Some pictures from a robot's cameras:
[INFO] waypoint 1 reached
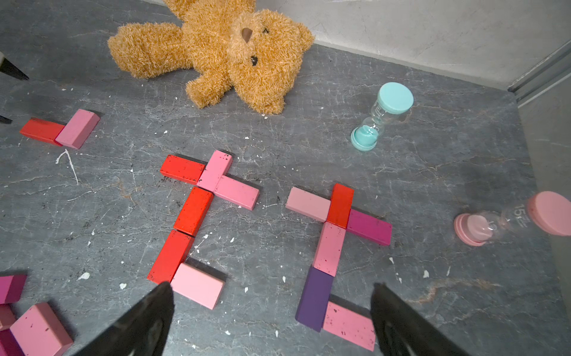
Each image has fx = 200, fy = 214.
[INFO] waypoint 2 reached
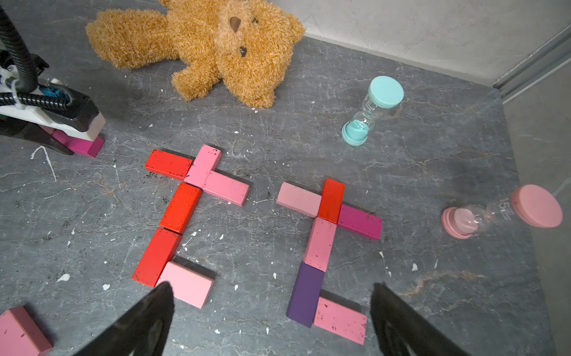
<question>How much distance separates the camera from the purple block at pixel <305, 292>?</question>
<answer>It's roughly 9.6 inches from the lens.</answer>
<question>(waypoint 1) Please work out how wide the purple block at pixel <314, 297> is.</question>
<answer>About 1.3 inches.</answer>
